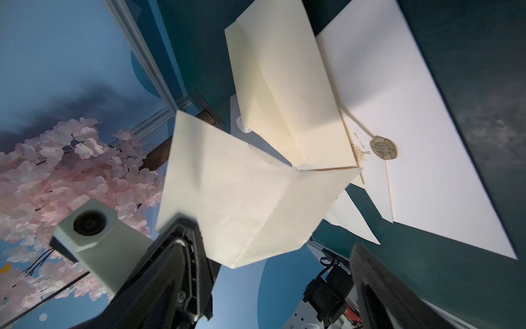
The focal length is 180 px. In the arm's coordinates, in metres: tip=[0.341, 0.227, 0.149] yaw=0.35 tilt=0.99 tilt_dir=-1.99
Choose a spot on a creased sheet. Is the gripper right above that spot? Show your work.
Creased sheet: at (241, 193)
Spot straight below the gripper: (402, 104)
Gap right in the image ≈ -0.032 m
Gap up in the image ≈ 0.003 m
Image right, in the arm's axes = (cos(yaw), sin(yaw)) = (cos(0.35), sin(0.35)) = (0.939, 0.343)
Image up, in the arm's axes = (-sin(yaw), cos(yaw)) = (-0.343, 0.939)
Move = gap right × image right + gap up × image up = -0.032 × (0.939, 0.343) + 0.003 × (-0.343, 0.939) = (-0.031, -0.008) m
New position = tip + move = (0.341, 0.227) + (-0.031, -0.008) = (0.310, 0.219) m
Length of the move = √((-0.031)² + (-0.008)²) = 0.032 m
Lined up (within 0.02 m)? 0.032 ≥ 0.02, so no
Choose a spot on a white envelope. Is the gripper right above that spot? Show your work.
White envelope: at (426, 143)
Spot straight below the gripper: (402, 104)
Gap right in the image ≈ 0.031 m
Gap up in the image ≈ -0.015 m
Image right, in the arm's axes = (cos(yaw), sin(yaw)) = (cos(0.35), sin(0.35)) = (0.939, 0.343)
Image up, in the arm's axes = (-sin(yaw), cos(yaw)) = (-0.343, 0.939)
Move = gap right × image right + gap up × image up = 0.031 × (0.939, 0.343) + (-0.015) × (-0.343, 0.939) = (0.034, -0.003) m
New position = tip + move = (0.341, 0.227) + (0.034, -0.003) = (0.375, 0.224) m
Length of the move = √(0.034² + (-0.003)²) = 0.034 m
Lined up (within 0.02 m)? 0.034 ≥ 0.02, so no
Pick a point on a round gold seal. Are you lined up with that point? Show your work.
Round gold seal: at (382, 148)
Spot straight below the gripper: (402, 104)
Gap right in the image ≈ 0.013 m (as if seen from straight overhead; perspective puts the point's pixel left of the landing spot)
Gap up in the image ≈ -0.046 m
Image right, in the arm's axes = (cos(yaw), sin(yaw)) = (cos(0.35), sin(0.35)) = (0.939, 0.343)
Image up, in the arm's axes = (-sin(yaw), cos(yaw)) = (-0.343, 0.939)
Move = gap right × image right + gap up × image up = 0.013 × (0.939, 0.343) + (-0.046) × (-0.343, 0.939) = (0.028, -0.039) m
New position = tip + move = (0.341, 0.227) + (0.028, -0.039) = (0.369, 0.188) m
Length of the move = √(0.028² + (-0.039)²) = 0.048 m
Lined up (within 0.02 m)? 0.048 ≥ 0.02, so no
